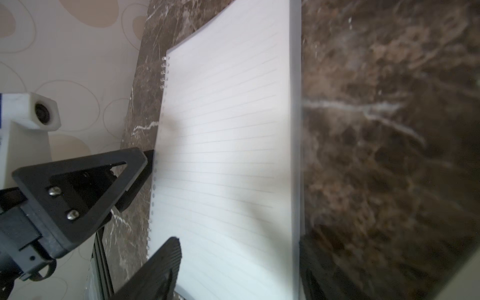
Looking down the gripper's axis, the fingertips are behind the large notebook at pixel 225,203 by 1.6 inches.
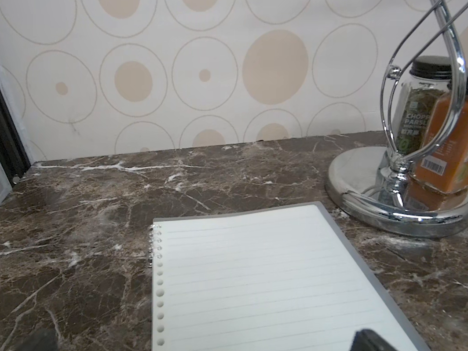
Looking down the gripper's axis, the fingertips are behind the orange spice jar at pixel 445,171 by 7.9 inches.
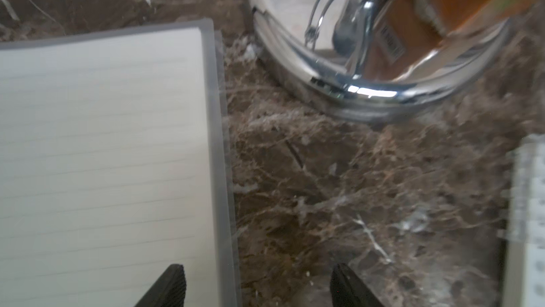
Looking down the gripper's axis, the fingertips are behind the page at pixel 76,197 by 1.1 inches.
